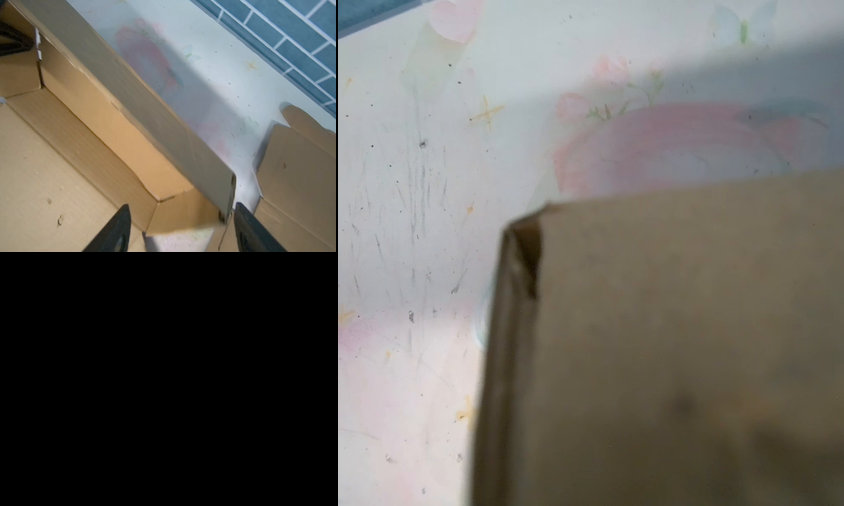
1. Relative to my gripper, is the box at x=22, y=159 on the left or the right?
Hmm, left.
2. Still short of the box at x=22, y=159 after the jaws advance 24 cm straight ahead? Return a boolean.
false
